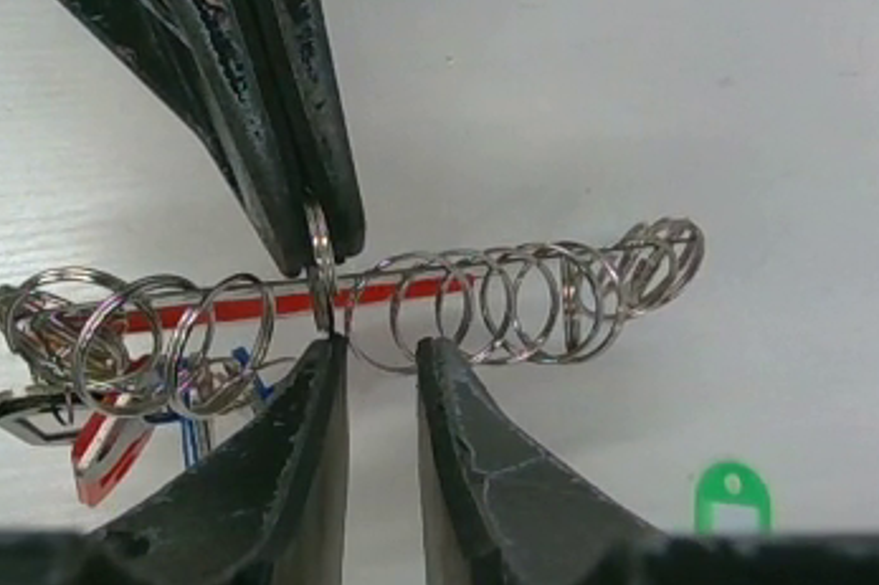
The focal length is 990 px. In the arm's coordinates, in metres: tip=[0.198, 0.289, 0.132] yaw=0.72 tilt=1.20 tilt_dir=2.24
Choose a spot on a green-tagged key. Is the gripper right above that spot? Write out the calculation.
Green-tagged key: pixel (730, 495)
Going straight down, the gripper lands at: (319, 443)
Gap right in the image: about 0.116 m
Gap up in the image: about -0.013 m
Image right, in the arm's axes = (cos(yaw), sin(yaw)) = (cos(0.72), sin(0.72)) = (0.752, 0.659)
Image up, in the arm's axes = (-sin(yaw), cos(yaw)) = (-0.659, 0.752)
Move = gap right * image right + gap up * image up = 0.116 * (0.752, 0.659) + (-0.013) * (-0.659, 0.752) = (0.096, 0.067) m
Target = tip + move = (0.198, 0.289) + (0.096, 0.067) = (0.294, 0.356) m
Distance to move = sqrt(0.096^2 + 0.067^2) = 0.117 m
Lined up (within 0.02 m)? 0.117 >= 0.02, so no
